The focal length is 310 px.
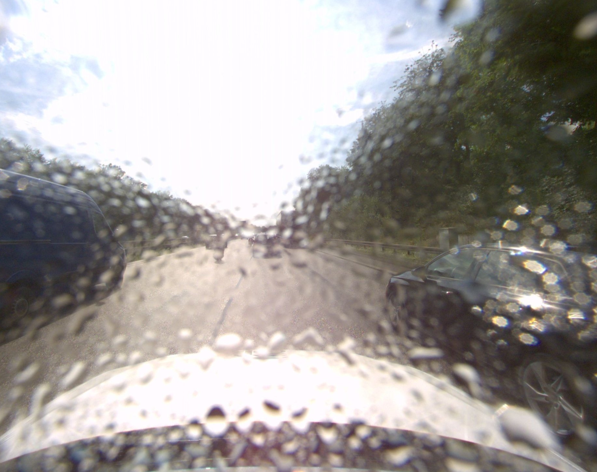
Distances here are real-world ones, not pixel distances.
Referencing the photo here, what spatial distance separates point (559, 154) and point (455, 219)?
21.0 ft

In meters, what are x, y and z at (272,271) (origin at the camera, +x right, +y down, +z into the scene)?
(-1.11, 1.39, 12.66)

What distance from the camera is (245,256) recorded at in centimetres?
2090

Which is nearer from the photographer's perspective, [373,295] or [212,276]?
[373,295]

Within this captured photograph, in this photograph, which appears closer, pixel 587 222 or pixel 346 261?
pixel 587 222

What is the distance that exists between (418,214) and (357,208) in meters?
13.8

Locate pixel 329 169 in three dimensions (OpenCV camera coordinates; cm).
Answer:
(728, -1638, 7962)

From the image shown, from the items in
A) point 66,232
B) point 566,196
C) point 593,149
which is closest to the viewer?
point 66,232

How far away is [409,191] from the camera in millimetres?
29502

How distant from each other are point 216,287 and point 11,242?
5.12 meters

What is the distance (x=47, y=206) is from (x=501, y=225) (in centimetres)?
1951

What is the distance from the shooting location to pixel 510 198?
59.7 ft

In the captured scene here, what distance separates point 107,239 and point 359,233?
32120mm

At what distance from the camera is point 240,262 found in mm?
16458

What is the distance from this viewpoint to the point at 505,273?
3583mm

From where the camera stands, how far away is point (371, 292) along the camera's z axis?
8.29 meters

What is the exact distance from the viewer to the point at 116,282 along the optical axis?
26.8 feet

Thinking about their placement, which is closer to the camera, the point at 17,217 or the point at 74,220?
the point at 17,217

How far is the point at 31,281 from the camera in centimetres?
479

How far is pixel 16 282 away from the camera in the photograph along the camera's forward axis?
457 cm

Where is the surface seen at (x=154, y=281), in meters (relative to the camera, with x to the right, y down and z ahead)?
(-4.77, 1.48, 9.85)

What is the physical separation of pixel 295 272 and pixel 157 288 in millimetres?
5274

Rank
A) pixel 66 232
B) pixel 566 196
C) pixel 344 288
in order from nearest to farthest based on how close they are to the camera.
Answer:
pixel 66 232 → pixel 344 288 → pixel 566 196
